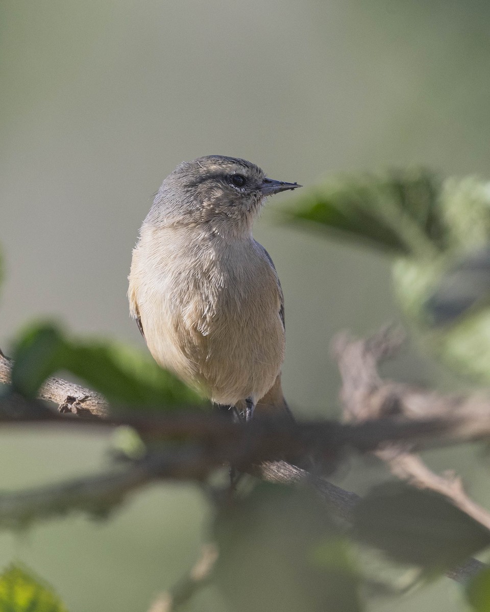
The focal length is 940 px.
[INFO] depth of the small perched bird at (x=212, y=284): 0.23m
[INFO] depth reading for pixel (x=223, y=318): 0.24m
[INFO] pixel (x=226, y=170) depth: 0.27m
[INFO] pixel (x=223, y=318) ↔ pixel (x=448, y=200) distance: 0.12m
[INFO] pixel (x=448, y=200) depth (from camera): 0.12m
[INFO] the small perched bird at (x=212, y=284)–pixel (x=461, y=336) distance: 0.12m
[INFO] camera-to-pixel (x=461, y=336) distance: 0.12m
